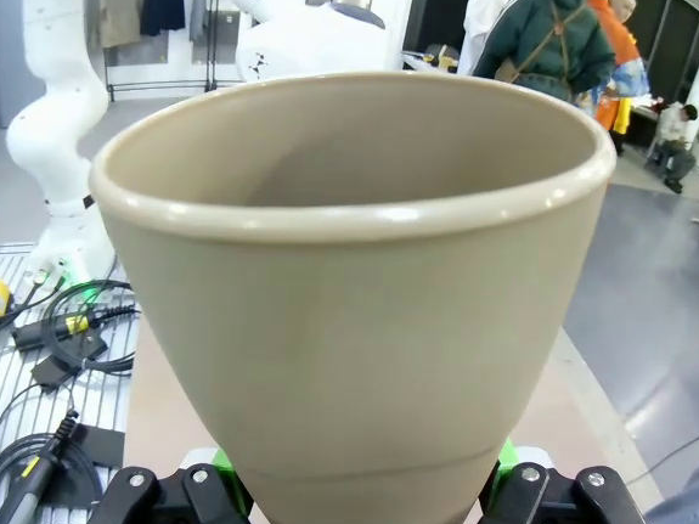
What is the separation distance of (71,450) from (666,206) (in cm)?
465.7

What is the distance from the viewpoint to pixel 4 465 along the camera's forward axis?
18.20 inches

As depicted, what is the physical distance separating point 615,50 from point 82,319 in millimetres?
2217

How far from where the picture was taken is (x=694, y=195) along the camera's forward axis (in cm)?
401.7

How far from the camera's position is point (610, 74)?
1.627 metres

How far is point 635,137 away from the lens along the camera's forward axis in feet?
14.573

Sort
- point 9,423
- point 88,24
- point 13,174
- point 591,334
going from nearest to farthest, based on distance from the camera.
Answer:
1. point 9,423
2. point 591,334
3. point 13,174
4. point 88,24

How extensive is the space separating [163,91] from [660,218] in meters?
4.574

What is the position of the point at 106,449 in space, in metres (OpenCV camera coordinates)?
(-0.356, 0.266, 0.535)

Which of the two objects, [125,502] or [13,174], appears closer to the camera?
[125,502]

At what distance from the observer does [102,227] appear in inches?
30.94

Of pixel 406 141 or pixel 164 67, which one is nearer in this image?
pixel 406 141

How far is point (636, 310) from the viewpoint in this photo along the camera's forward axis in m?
2.141

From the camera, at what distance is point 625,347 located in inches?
74.63

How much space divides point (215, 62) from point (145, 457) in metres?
3.766

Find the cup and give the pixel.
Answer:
(350, 303)

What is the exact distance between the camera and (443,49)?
3.068 metres

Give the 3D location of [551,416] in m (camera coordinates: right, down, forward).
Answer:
(0.273, 0.207, 0.530)
